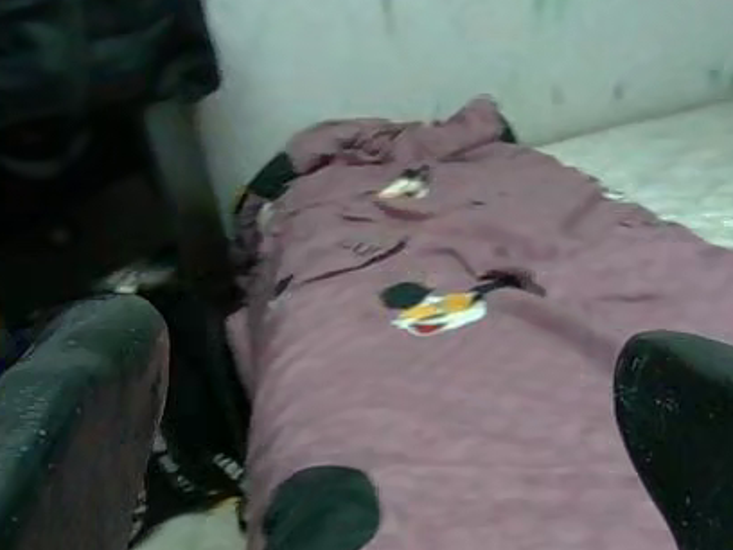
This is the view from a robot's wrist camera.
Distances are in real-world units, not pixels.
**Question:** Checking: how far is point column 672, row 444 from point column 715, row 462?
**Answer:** Around 10 millimeters, point to point.

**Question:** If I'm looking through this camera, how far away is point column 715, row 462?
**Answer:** Looks like 80 millimeters.

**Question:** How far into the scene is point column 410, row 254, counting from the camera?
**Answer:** It's roughly 846 millimeters from the lens.

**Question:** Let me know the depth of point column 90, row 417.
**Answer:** Estimated at 71 millimeters.

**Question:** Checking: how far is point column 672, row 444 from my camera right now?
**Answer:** Somewhere near 90 millimeters.

